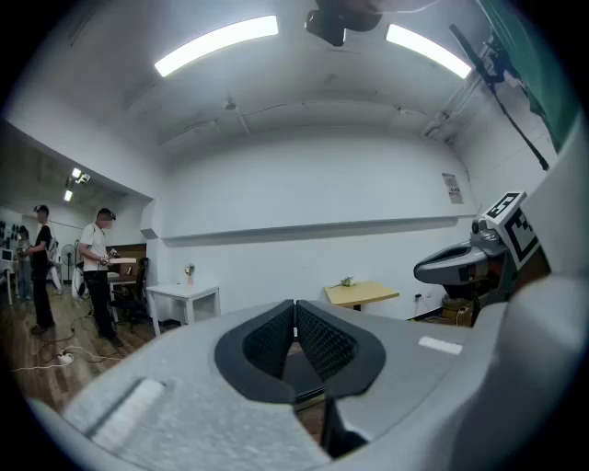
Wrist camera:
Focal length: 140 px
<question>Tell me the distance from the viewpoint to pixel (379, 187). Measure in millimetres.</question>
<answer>1711 millimetres</answer>
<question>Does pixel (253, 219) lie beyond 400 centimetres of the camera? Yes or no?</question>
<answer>No</answer>
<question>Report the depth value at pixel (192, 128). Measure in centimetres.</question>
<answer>162.7 centimetres</answer>
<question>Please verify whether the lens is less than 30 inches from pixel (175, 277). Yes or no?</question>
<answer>No</answer>
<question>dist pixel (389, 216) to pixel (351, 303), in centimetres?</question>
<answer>128.8 centimetres</answer>
